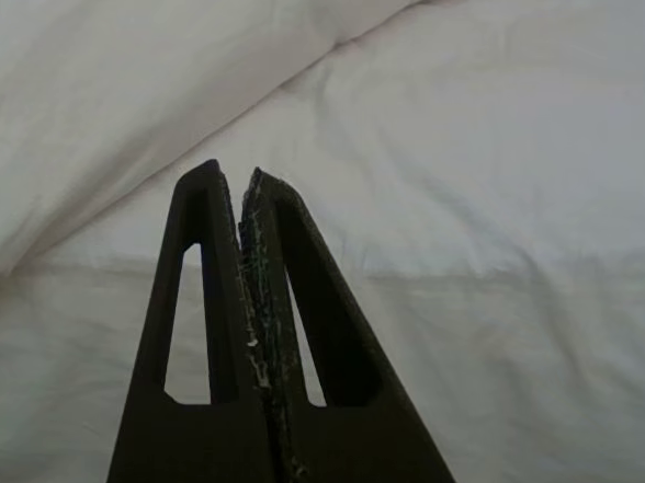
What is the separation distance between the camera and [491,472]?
0.437 m

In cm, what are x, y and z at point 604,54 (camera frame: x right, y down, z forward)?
(18.4, -12.6, 51.3)

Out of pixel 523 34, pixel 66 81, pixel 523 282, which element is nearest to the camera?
pixel 66 81

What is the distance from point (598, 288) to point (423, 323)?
0.087m

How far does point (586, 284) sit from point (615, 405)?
7.4cm

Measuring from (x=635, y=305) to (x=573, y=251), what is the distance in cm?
4.3

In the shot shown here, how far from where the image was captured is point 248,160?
380 mm

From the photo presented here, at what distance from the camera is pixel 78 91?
1.049 feet

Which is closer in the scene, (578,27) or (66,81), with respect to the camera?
(66,81)

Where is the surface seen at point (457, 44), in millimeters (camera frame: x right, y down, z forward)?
(89, -136, 510)

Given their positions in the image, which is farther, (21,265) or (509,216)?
(509,216)

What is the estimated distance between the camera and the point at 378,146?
399 millimetres

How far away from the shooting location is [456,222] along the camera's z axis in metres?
0.376

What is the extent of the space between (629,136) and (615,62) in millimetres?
99

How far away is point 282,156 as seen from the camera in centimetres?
38.9

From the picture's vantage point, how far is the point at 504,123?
42.4cm

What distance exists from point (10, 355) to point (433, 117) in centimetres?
27.1

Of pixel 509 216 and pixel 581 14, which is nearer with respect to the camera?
pixel 509 216

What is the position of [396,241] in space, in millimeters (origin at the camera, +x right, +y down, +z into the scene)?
(34, 0, 367)

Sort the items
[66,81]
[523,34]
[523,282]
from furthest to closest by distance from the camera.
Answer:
[523,34], [523,282], [66,81]

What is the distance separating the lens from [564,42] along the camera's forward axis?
0.529 metres

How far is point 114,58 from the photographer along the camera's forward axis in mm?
330

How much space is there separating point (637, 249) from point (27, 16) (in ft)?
1.058
